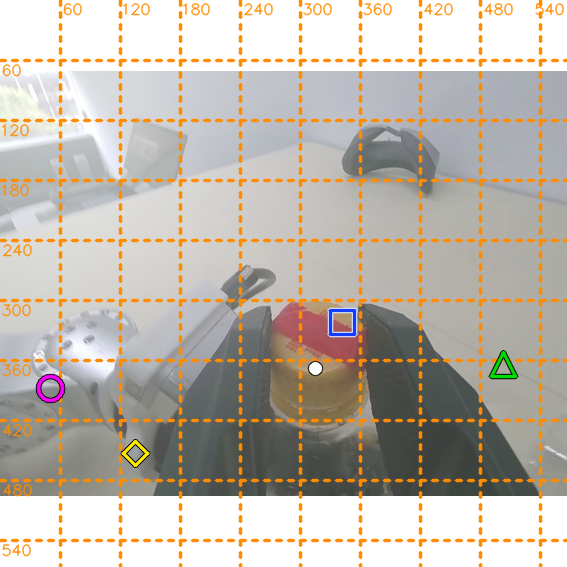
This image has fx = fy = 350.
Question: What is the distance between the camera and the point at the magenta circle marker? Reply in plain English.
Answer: In this image, the depth of the point at the magenta circle marker is roughly 17.9 cm.

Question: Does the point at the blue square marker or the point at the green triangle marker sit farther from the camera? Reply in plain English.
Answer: From the camera's viewpoint, the farther of the point at the blue square marker and the point at the green triangle marker is the point at the green triangle marker.

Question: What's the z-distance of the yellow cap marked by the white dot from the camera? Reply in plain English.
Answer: Along the camera's viewing axis, the yellow cap marked by the white dot is 8.2 cm out.

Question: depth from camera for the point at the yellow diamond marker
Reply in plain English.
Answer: Relative to the camera, the point at the yellow diamond marker sits at a depth of 15.3 cm.

